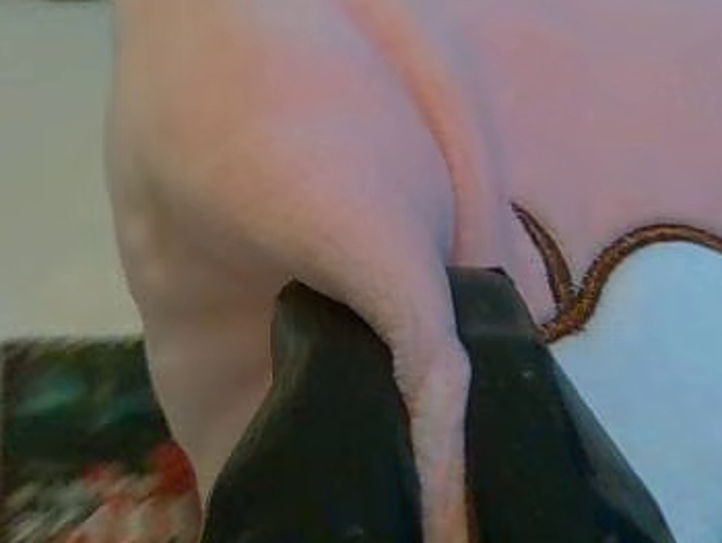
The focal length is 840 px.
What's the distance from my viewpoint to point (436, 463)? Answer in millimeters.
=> It's 65 mm away.
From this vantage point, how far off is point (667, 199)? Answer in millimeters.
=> 138 mm.
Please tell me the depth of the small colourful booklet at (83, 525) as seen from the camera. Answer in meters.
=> Roughly 0.333 m.
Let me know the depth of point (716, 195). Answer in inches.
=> Its depth is about 5.6 in.
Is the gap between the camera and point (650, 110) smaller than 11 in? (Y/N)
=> Y
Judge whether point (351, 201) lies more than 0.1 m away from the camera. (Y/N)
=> N
